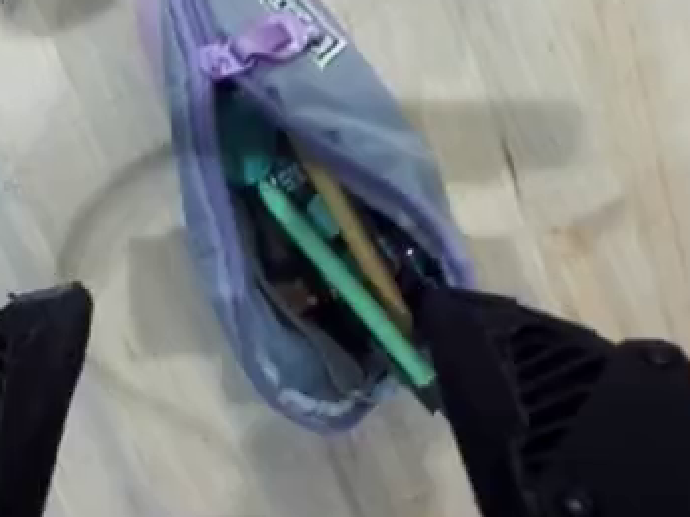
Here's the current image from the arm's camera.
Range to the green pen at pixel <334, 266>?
~32 centimetres
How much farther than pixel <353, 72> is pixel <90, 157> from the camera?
~5 centimetres
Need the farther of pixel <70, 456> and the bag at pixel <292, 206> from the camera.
pixel <70, 456>
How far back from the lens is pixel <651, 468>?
~12 centimetres
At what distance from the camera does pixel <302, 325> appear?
~33 centimetres
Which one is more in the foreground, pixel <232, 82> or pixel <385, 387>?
pixel <232, 82>
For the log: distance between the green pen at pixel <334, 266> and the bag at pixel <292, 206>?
~3 centimetres
